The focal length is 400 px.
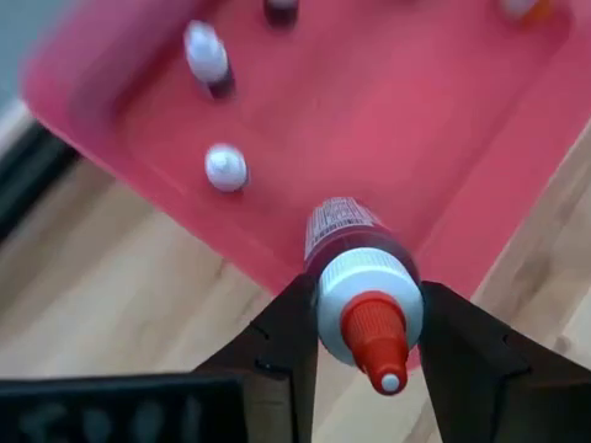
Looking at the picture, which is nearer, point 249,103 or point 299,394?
point 299,394

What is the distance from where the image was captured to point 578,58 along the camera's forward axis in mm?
228

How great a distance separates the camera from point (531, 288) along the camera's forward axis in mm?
222

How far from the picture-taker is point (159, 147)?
8.63 inches

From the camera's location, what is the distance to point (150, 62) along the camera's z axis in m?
0.208

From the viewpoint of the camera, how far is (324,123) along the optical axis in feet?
0.736

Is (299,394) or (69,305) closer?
(299,394)

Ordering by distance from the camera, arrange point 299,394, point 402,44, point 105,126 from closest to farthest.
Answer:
point 299,394
point 105,126
point 402,44

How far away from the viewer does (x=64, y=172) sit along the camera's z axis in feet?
0.711

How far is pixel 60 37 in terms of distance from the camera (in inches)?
6.18

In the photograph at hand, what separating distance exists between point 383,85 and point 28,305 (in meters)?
0.221

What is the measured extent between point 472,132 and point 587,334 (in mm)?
141

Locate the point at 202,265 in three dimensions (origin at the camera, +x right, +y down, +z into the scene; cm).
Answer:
(-4.9, 2.3, 21.7)

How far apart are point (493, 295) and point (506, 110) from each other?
0.112 m

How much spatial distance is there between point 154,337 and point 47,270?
0.064 m

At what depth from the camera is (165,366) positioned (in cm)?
21.3

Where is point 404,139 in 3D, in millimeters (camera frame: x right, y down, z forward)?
(63, -47, 225)
